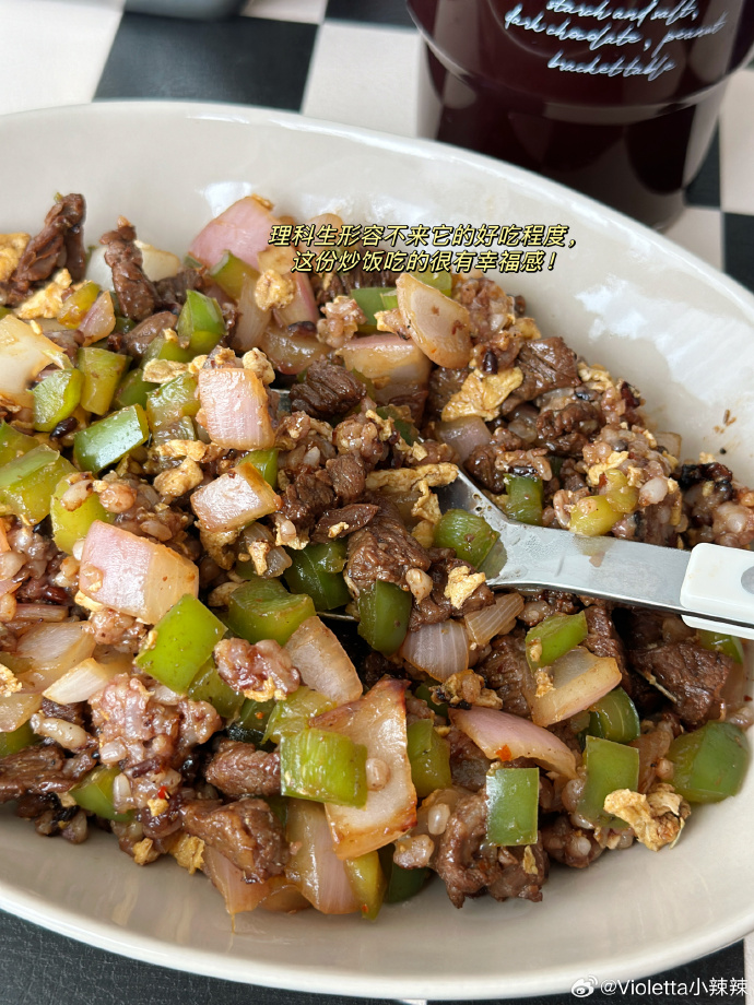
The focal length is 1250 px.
the red onion piece at (386,748), width
=> 22 millimeters
What does the red onion piece at (386,748) measure lengthwise?
=> 33 millimeters
Find the distance between the red onion piece at (386,748) and the beef strip at (485,859).
=> 29 millimeters
